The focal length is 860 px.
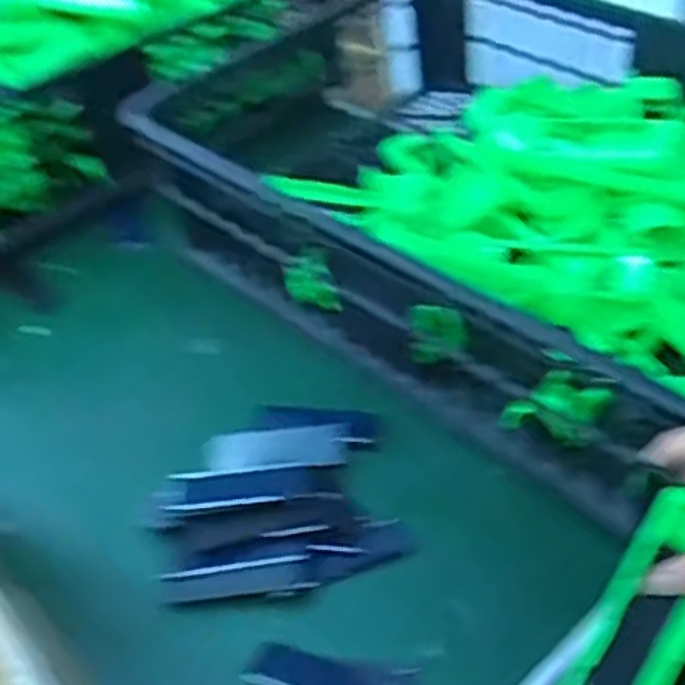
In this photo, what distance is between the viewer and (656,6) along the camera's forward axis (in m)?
1.452

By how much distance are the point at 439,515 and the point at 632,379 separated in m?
0.175

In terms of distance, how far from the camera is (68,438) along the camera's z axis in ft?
2.292

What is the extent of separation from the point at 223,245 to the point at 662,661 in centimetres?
56.2

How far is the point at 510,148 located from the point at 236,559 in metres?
0.392

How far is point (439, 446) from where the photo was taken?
60.9 centimetres

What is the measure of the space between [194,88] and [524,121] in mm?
393

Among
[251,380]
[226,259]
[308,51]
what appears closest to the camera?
[251,380]

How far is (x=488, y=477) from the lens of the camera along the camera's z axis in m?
0.579

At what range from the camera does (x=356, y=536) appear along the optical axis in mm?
573

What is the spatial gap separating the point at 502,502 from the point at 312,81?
0.600 meters

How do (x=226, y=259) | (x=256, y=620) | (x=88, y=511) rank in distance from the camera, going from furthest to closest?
(x=226, y=259)
(x=88, y=511)
(x=256, y=620)

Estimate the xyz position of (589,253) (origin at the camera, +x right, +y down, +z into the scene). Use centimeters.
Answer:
(19.2, -6.9, 66.6)

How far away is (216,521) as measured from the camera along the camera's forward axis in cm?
60.2

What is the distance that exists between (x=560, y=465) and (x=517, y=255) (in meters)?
0.197

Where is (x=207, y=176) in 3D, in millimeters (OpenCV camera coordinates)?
(-106, -132, 725)

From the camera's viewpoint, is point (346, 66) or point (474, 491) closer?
point (474, 491)

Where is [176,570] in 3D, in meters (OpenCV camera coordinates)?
(-0.110, 0.152, 0.575)

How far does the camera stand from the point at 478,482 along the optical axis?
57.8cm

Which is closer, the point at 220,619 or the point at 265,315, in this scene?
the point at 220,619

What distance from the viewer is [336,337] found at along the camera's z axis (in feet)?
2.323

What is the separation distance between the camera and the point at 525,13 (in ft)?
2.948

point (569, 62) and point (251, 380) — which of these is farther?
point (569, 62)
